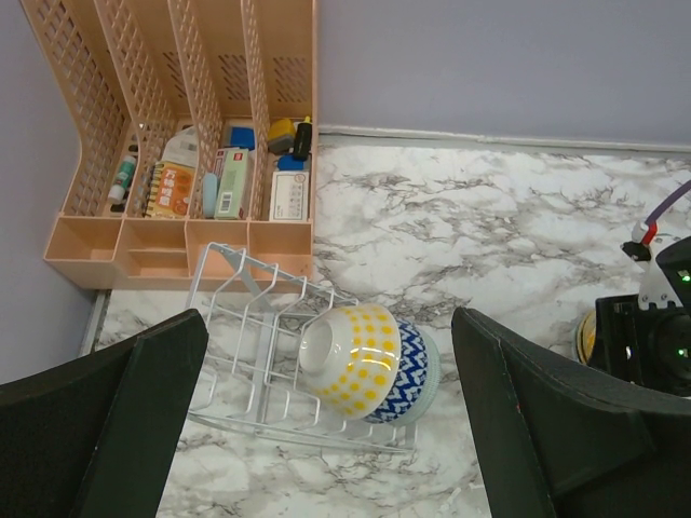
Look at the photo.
Give the depth of point (567, 35) relative to the camera. (Unit: cm) No need to be exact. Spell it out. Fifty-nine centimetres
The rack @ (184, 140): more than 40 centimetres from the lens or not? (Y/N) Y
Estimate depth: point (32, 419). (Unit: cm) No need to be exact. Spell it out. Seven centimetres
What's the distance to point (348, 450) from the camera position (cm)? No need to be exact. Spell it out. Fifty-one centimetres
Can you tell if point (644, 394) is closer to the camera than point (198, 31)? (Y/N) Y
How long would a straight line from the rack @ (184, 140) to point (348, 450) be (cm)? No need to be exact. Spell it out. Fifty-two centimetres
